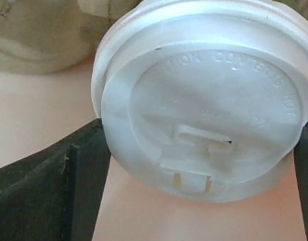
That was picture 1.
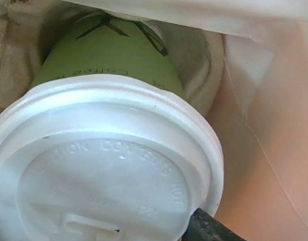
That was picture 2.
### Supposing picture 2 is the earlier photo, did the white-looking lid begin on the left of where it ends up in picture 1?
yes

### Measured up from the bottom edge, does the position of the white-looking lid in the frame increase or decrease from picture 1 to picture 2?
decrease

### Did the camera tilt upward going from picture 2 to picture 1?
no

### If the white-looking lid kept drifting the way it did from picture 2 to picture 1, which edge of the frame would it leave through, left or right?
right

